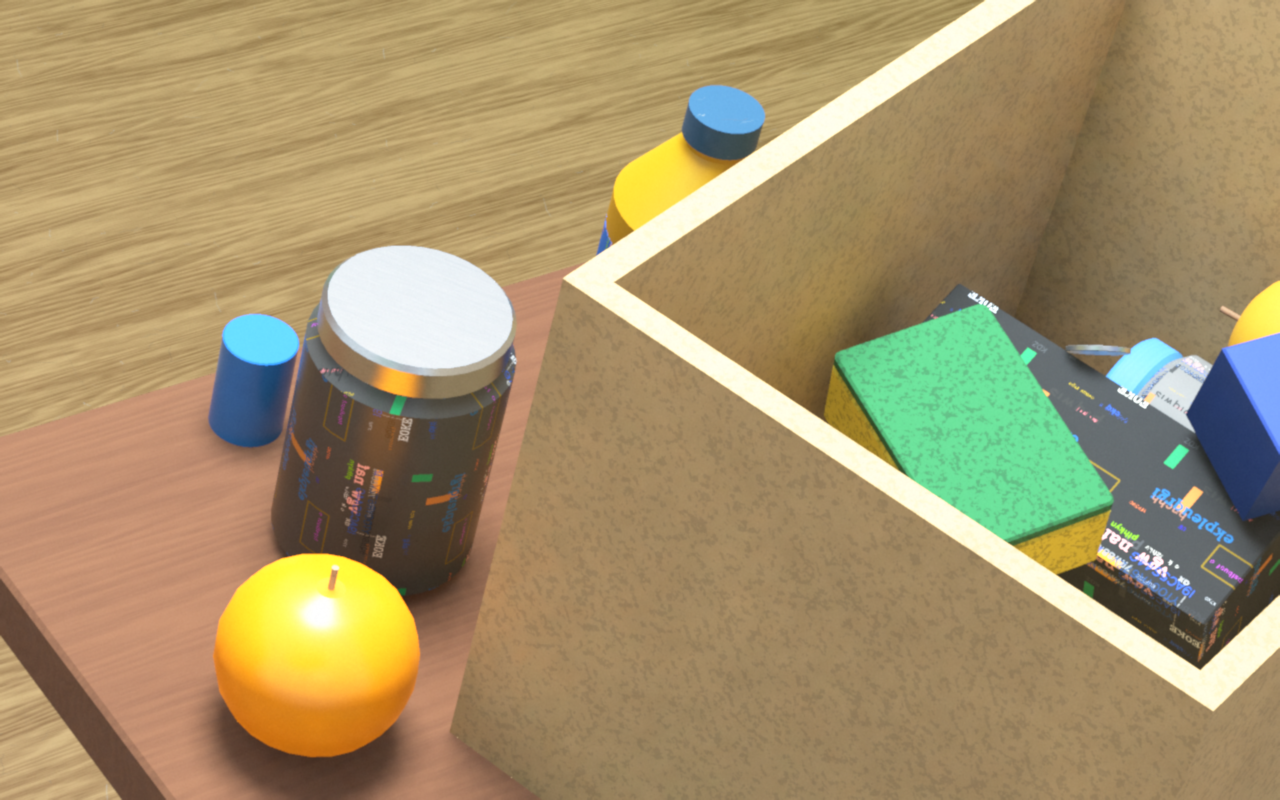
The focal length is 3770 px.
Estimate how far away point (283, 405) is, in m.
1.48
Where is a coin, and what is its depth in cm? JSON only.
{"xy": [1097, 350], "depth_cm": 143.2}
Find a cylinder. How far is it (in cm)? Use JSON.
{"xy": [253, 380], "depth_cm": 146.1}
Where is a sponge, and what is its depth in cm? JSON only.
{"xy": [974, 433], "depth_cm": 137.5}
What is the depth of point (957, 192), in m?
1.48
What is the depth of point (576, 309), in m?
1.25
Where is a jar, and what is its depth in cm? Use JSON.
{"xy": [396, 415], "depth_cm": 136.8}
